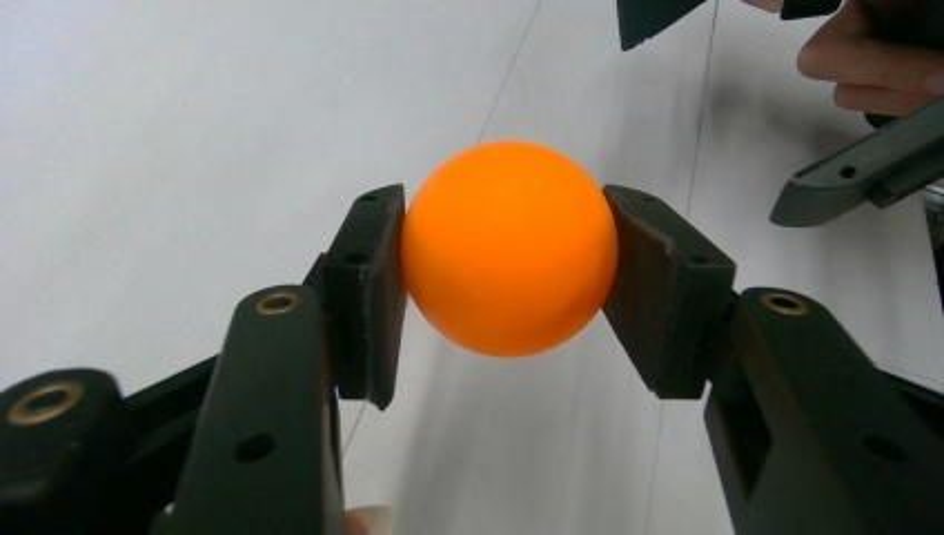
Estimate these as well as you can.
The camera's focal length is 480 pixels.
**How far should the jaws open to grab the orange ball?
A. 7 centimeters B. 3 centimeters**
B

